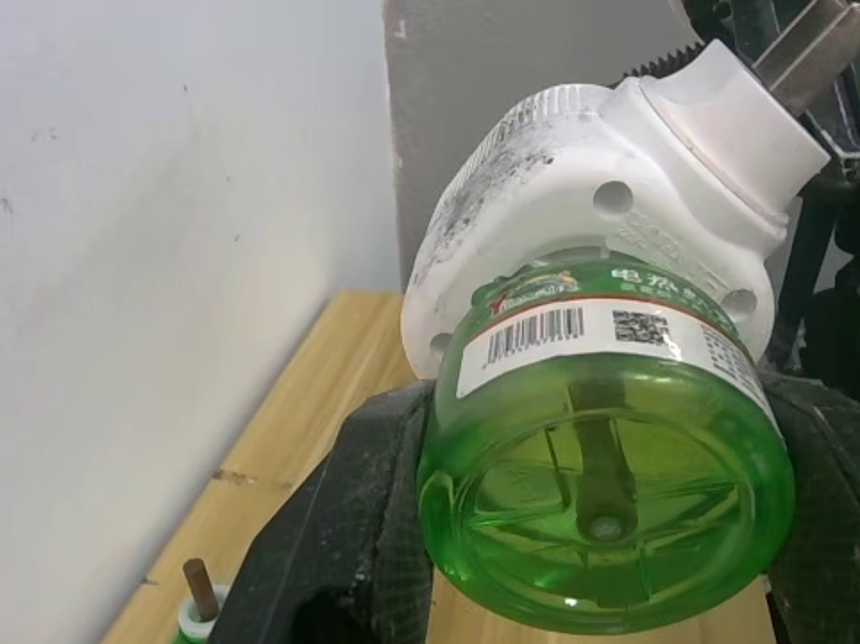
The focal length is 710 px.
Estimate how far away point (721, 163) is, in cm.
10.2
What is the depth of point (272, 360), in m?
0.458
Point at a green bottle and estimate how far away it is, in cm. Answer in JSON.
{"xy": [608, 476], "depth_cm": 7.9}
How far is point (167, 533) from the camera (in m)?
0.351
